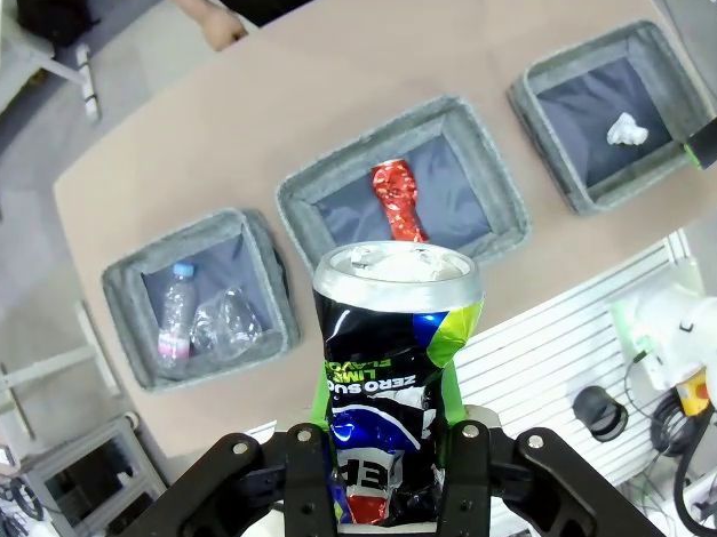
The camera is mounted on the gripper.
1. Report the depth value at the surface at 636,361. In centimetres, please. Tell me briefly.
Roughly 64.5 cm.
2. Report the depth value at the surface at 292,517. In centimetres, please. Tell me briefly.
Roughly 7.8 cm.
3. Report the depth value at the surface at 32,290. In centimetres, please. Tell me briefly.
Roughly 175.0 cm.
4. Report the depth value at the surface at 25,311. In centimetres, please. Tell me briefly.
Roughly 177.1 cm.
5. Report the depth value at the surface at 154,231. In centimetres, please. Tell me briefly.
Roughly 65.2 cm.
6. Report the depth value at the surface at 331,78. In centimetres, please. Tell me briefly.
Roughly 59.7 cm.
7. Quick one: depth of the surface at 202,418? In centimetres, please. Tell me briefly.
66.6 cm or so.
